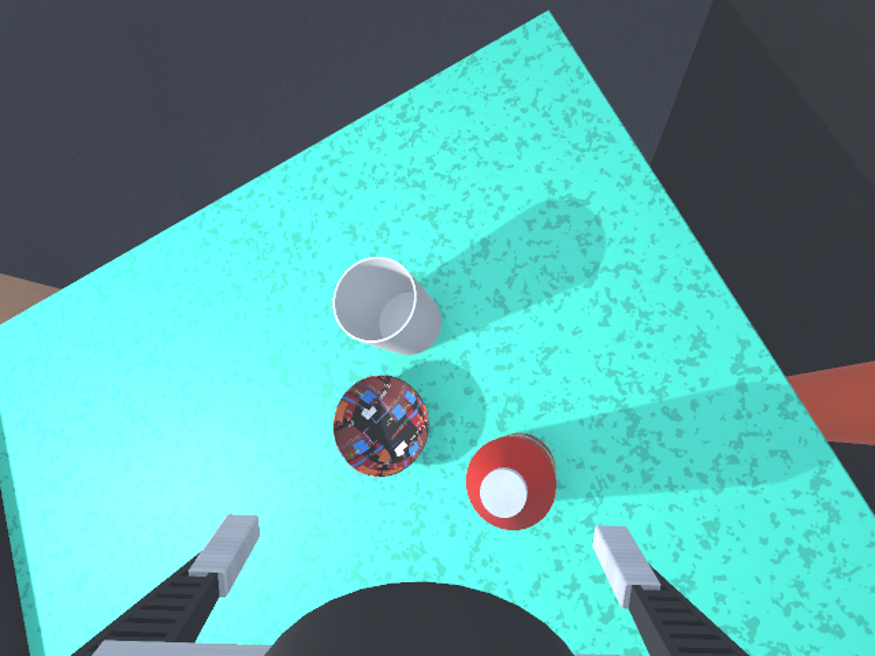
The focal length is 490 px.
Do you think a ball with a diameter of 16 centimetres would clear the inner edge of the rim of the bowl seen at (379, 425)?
No.

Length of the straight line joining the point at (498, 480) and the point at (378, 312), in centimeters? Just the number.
26

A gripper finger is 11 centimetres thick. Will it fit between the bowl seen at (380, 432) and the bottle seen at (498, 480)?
No.

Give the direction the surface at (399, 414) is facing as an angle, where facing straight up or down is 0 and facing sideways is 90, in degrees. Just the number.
0

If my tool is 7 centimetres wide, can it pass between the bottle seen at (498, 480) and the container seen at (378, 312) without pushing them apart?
Yes.

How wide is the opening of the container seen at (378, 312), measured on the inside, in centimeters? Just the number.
7

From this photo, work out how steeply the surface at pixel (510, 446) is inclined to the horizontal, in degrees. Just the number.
59

